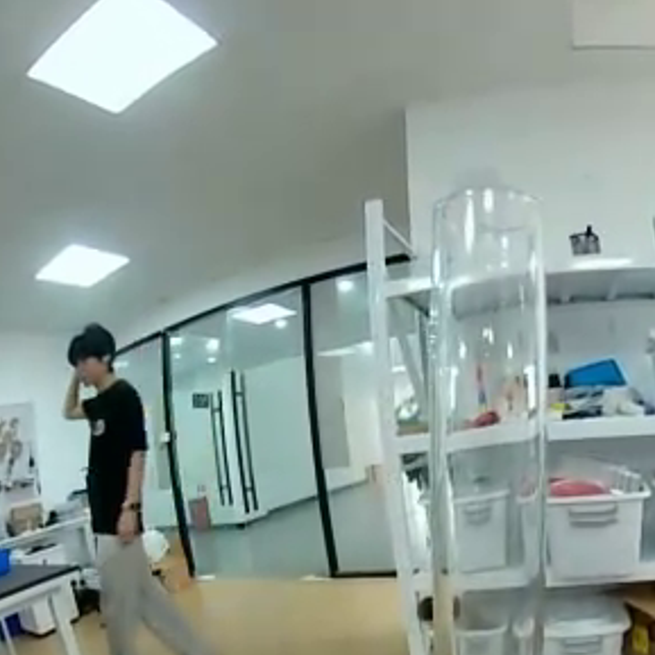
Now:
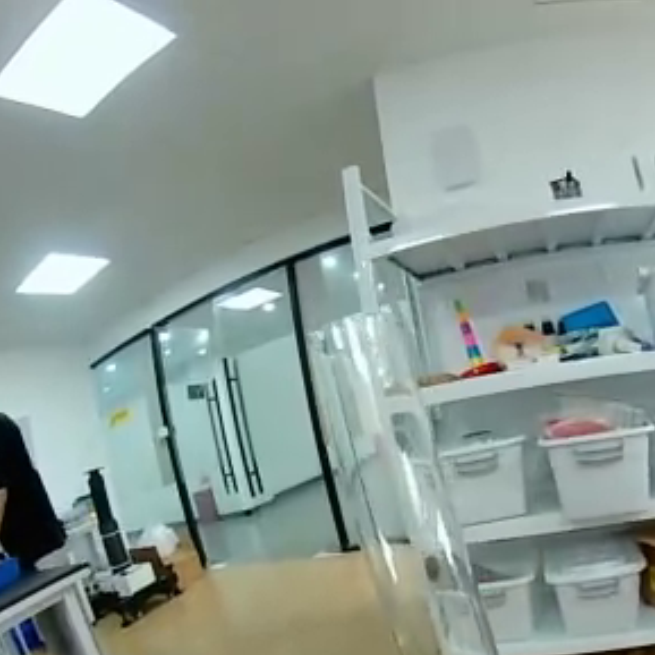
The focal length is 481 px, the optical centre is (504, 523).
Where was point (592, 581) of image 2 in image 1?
[576, 637]
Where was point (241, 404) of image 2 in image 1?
[244, 418]
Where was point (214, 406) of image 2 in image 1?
[217, 417]
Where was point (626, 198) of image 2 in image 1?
[644, 257]
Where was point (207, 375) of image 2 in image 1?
[213, 385]
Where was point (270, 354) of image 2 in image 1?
[278, 372]
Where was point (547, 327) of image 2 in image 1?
[553, 380]
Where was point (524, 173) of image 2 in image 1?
[545, 222]
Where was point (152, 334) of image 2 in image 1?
[164, 337]
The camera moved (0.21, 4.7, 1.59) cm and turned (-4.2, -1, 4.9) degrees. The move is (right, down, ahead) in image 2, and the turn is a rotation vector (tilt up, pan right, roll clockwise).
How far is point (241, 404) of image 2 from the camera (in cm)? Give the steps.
Match in image 1: (244, 418)
Lens distortion: too large to triangulate
Depth ≈ 349.5 cm
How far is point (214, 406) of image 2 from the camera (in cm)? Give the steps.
Match in image 1: (217, 417)
Lens distortion: too large to triangulate
Depth ≈ 354.9 cm
